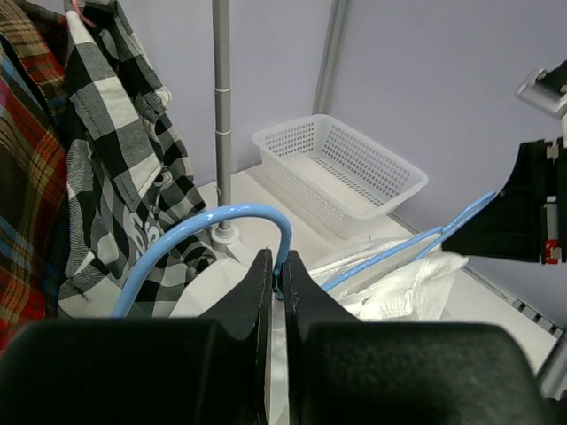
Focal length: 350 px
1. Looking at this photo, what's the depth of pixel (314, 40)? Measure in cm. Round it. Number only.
80
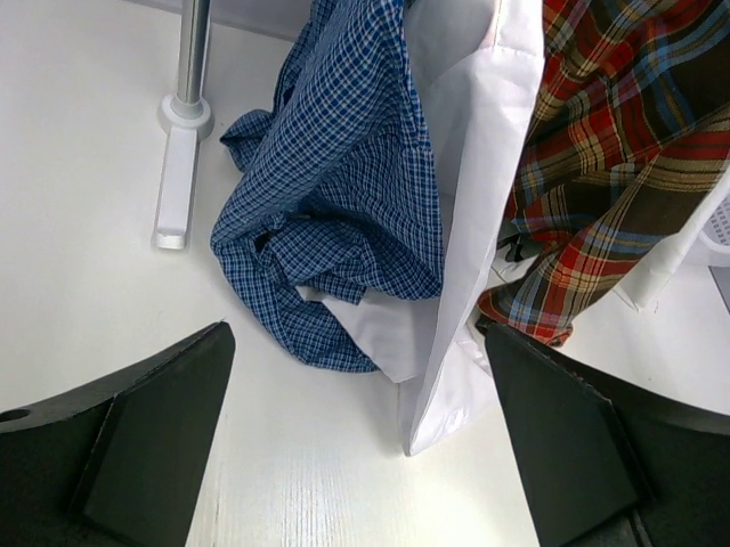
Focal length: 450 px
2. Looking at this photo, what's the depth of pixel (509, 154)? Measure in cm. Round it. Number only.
25
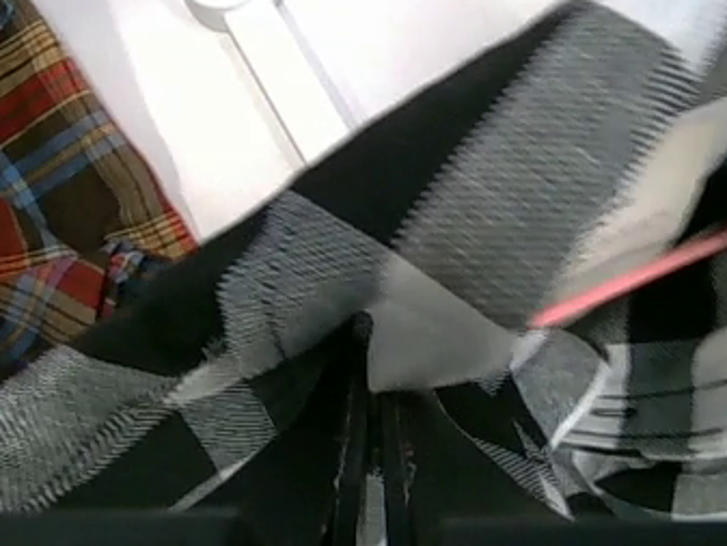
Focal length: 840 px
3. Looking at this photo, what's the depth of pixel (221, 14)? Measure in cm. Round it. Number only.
49
